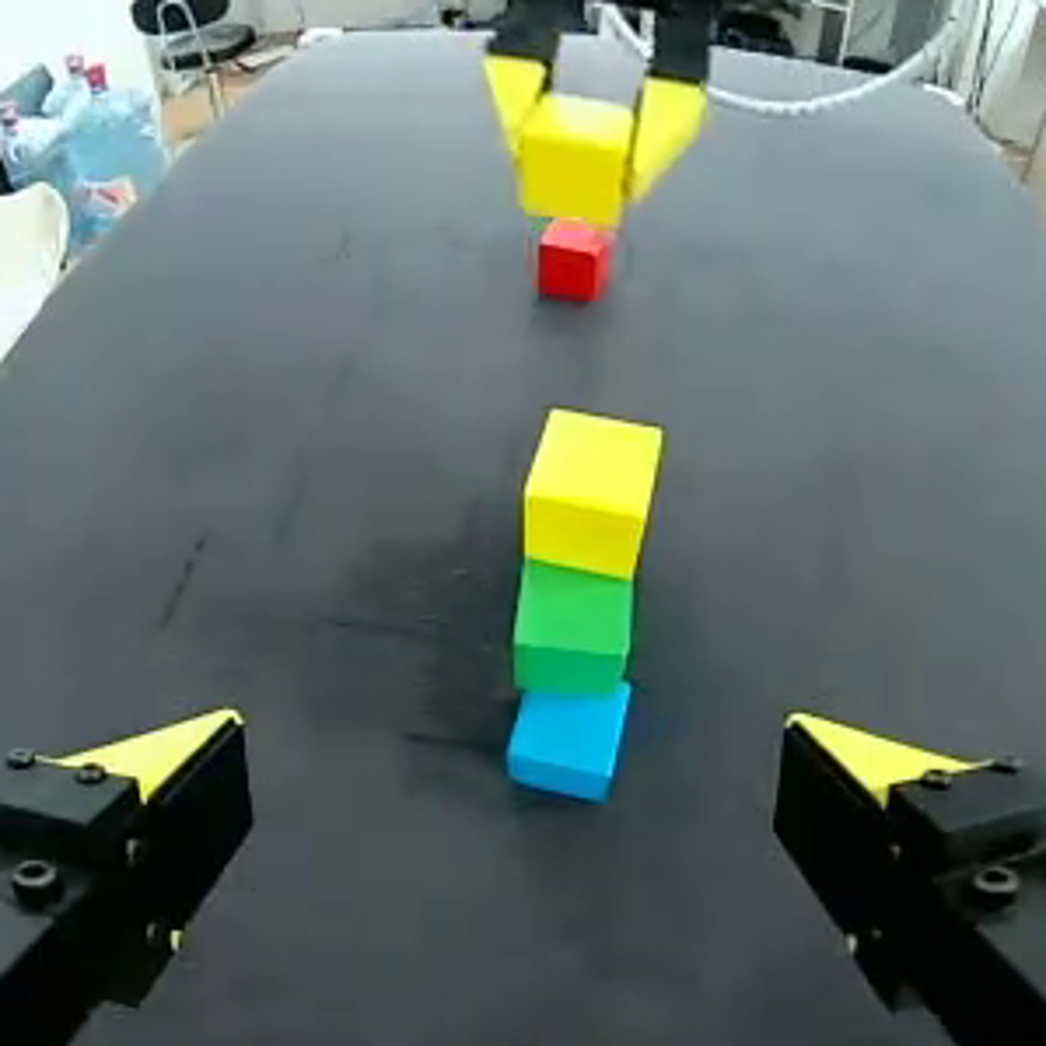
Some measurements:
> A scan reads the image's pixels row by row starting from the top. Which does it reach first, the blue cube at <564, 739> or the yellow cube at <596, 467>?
the yellow cube
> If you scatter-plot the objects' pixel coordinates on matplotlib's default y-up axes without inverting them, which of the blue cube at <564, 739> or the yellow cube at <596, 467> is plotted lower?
the yellow cube
